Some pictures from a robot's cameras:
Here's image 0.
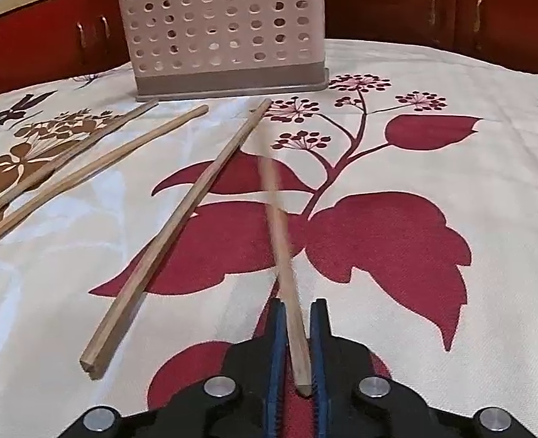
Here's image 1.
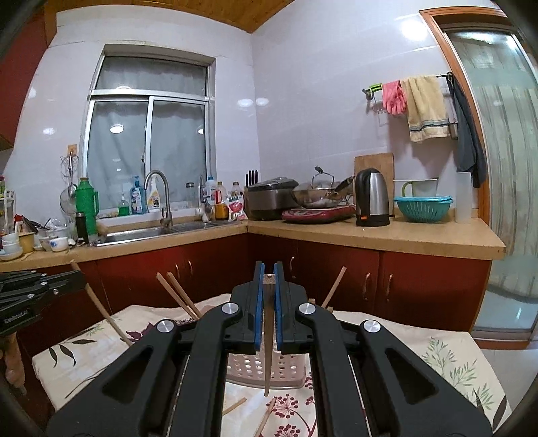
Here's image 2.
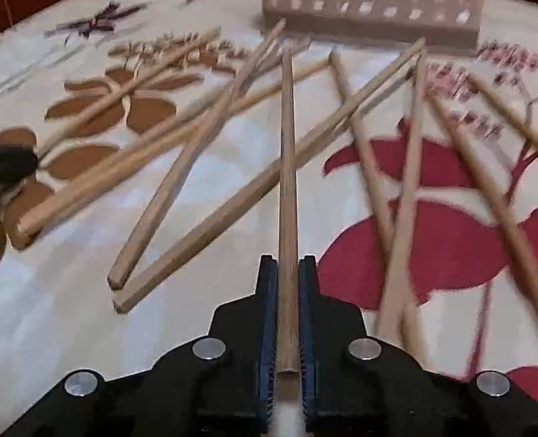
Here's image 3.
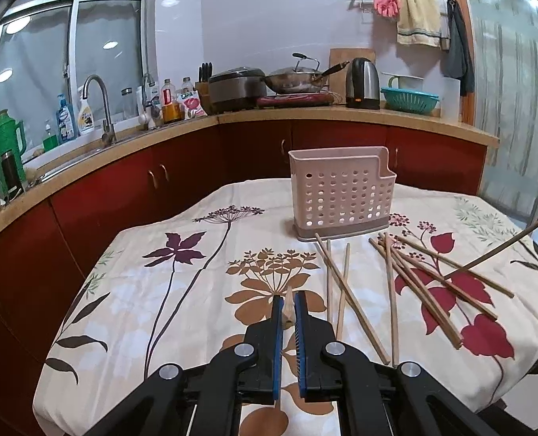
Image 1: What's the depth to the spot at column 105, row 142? About 118.3cm.
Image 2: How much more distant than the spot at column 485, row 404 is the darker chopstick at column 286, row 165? About 11.4cm.
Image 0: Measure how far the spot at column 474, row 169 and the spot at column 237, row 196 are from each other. About 13.3cm.
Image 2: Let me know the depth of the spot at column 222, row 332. About 9.4cm.
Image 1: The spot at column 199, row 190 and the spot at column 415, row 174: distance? About 144.7cm.
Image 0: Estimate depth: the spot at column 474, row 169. About 19.7cm.
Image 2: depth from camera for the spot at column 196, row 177 About 20.1cm.
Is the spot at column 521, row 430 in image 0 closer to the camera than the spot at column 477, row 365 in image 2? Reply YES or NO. YES.
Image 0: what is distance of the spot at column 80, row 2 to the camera About 73.9cm.
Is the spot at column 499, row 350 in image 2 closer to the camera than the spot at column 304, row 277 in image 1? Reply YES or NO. YES.
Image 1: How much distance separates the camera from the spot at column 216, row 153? About 158.9cm.
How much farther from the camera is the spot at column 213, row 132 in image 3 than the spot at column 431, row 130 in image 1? 34.5cm.
